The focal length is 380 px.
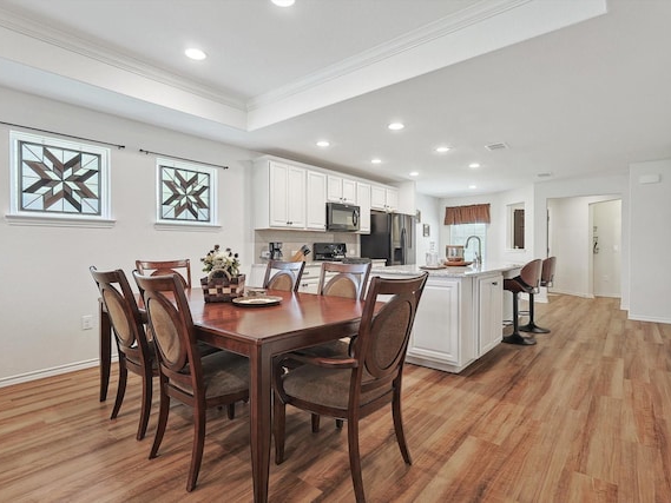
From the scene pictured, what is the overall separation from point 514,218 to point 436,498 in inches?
304

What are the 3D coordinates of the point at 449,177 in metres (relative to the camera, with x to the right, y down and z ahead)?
(1.97, -1.28, 6.54)

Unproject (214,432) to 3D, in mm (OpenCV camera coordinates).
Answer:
(-694, 1040, 2202)

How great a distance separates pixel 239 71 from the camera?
10.5 ft

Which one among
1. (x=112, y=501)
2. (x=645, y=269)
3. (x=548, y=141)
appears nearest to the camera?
(x=112, y=501)

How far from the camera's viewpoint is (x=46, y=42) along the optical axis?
2657mm

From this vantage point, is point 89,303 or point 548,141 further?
point 548,141

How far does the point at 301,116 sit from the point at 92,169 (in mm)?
1937

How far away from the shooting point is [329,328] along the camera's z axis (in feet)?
5.57

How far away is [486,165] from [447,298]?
10.5 ft

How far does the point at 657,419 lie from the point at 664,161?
4.39m

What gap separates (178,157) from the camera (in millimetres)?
4054

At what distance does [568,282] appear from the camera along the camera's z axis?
8016mm

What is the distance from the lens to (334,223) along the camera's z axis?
17.7 ft

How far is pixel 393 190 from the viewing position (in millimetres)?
6680

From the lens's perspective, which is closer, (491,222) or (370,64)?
(370,64)

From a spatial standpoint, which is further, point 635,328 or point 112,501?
point 635,328

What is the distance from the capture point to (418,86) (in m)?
2.84

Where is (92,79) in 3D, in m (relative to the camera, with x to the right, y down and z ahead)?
(-1.80, -1.28, 2.87)

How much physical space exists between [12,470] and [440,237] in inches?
346

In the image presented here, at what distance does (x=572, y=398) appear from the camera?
8.71ft

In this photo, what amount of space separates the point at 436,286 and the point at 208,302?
6.15ft

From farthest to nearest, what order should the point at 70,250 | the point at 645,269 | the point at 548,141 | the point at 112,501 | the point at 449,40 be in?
the point at 645,269, the point at 548,141, the point at 70,250, the point at 449,40, the point at 112,501
